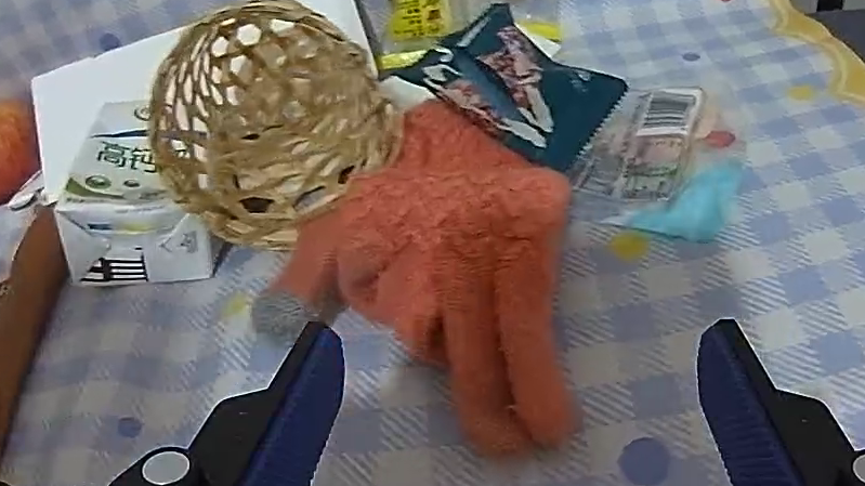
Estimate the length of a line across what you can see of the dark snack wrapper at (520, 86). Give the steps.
Physical size ≈ 7.0 cm
Endpoints: (444, 37), (596, 135)
Apparent size = √((596 - 444)² + (135 - 37)²) = 181 px
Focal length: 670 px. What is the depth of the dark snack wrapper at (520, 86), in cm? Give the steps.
Distance from the camera = focal length · physical size / apparent size = 670 · 7.0 / 181 = 25.9 cm
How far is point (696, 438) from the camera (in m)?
0.17
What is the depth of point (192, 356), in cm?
21.7
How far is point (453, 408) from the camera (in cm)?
19.2
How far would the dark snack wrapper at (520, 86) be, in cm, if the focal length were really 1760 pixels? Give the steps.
Distance from the camera = focal length · physical size / apparent size = 1760 · 7.0 / 181 = 68.1 cm
